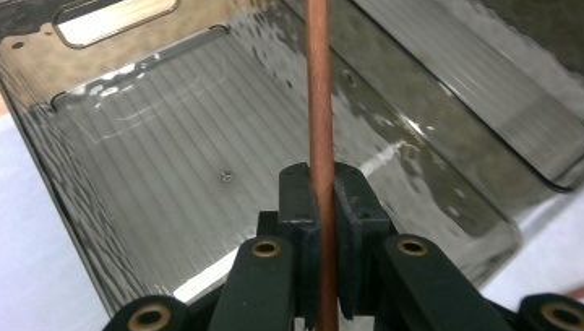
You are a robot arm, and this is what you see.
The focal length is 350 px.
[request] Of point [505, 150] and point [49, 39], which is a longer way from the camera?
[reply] point [49, 39]
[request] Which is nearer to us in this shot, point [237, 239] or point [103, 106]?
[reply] point [237, 239]
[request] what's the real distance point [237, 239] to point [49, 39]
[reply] 181 millimetres
